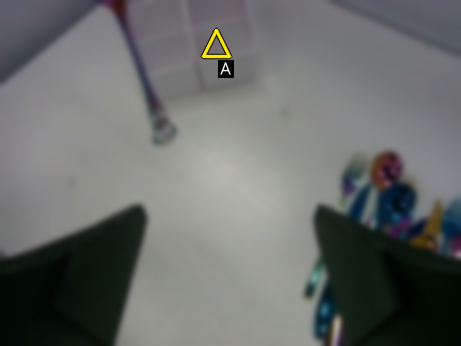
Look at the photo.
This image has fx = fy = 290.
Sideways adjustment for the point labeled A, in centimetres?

2.1cm left, more or less.

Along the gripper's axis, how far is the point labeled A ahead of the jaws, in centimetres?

37.0cm ahead.

